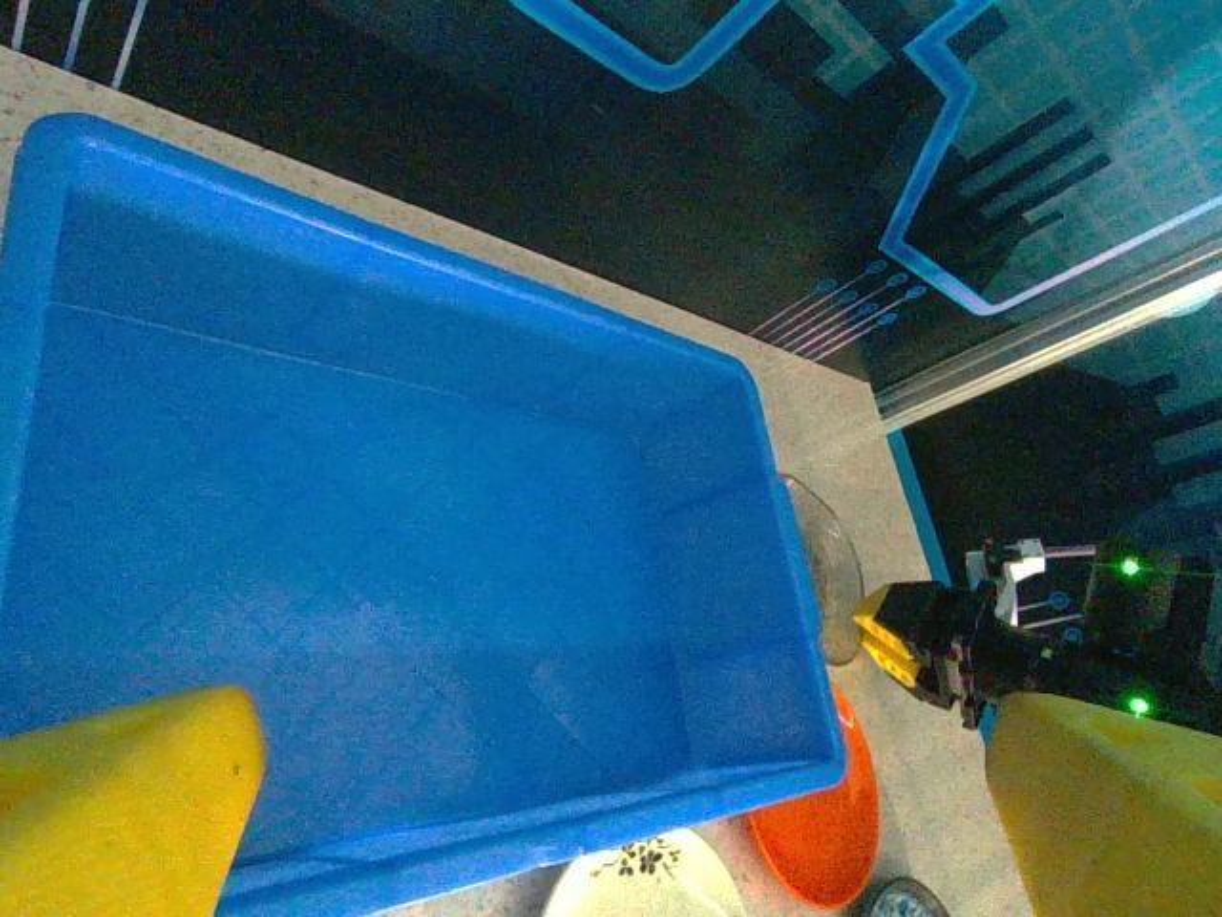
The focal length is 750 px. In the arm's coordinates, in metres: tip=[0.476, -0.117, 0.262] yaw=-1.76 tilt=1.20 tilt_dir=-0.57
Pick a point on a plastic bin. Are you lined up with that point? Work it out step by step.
Plastic bin: pixel (333, 467)
Spot straight below the gripper: (124, 845)
Error right in the image: about 0.035 m
Error up in the image: about 0.159 m
Image right, in the arm's axes = (cos(yaw), sin(yaw)) = (cos(-1.76), sin(-1.76)) = (-0.188, -0.982)
Image up, in the arm's axes = (-sin(yaw), cos(yaw)) = (0.982, -0.188)
Move = error right * image right + error up * image up = 0.035 * (-0.188, -0.982) + 0.159 * (0.982, -0.188) = (0.150, -0.064) m
Target = tip + move = (0.476, -0.117) + (0.150, -0.064) = (0.626, -0.181) m
Length of the move = sqrt(0.150^2 + (-0.064)^2) = 0.163 m
Lined up (within 0.02 m)? 0.163 >= 0.02, so no
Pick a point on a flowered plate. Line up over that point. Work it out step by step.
Flowered plate: pixel (663, 877)
Spot straight below the gripper: (124, 845)
Error right in the image: about 0.259 m
Error up in the image: about 0.003 m
Image right, in the arm's axes = (cos(yaw), sin(yaw)) = (cos(-1.76), sin(-1.76)) = (-0.188, -0.982)
Image up, in the arm's axes = (-sin(yaw), cos(yaw)) = (0.982, -0.188)
Move = error right * image right + error up * image up = 0.259 * (-0.188, -0.982) + 0.003 * (0.982, -0.188) = (-0.046, -0.255) m
Target = tip + move = (0.476, -0.117) + (-0.046, -0.255) = (0.430, -0.372) m
Length of the move = sqrt((-0.046)^2 + (-0.255)^2) = 0.259 m
Already lined up (within 0.02 m)? 0.259 >= 0.02, so no
